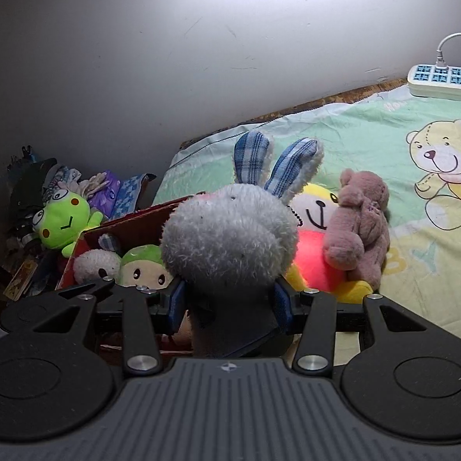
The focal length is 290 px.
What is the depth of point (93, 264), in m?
0.378
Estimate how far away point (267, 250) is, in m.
0.123
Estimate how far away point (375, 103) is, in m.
0.497
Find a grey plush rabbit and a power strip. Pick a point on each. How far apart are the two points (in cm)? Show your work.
Grey plush rabbit: pixel (231, 240), depth ≈ 12.1 cm
Power strip: pixel (454, 83), depth ≈ 40.4 cm
Difference in the image plane ≈ 50.8 cm
Depth difference = 40.4 - 12.1 = 28.3 cm
Straight-line distance = √(difference in the image plane² + depth difference²) = √(50.8² + 28.3²) = 58.2 cm
